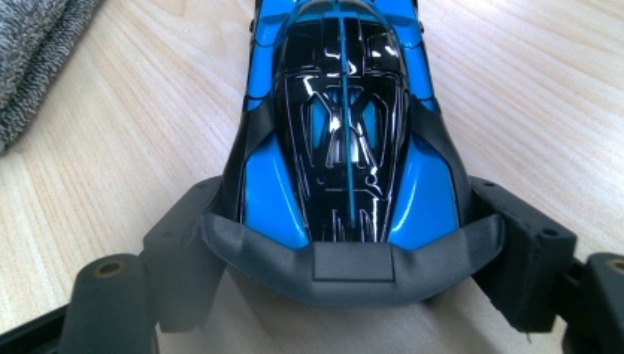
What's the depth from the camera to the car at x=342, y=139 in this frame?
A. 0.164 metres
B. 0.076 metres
B.

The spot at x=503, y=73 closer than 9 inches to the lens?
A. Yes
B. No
A.

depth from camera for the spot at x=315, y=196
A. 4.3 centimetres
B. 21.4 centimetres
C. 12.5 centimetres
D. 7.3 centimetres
D.

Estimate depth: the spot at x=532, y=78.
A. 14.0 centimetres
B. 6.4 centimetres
A.

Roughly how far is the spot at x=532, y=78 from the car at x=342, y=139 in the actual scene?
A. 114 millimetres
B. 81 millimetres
A.

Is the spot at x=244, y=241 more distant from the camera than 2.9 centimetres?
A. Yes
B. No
A.

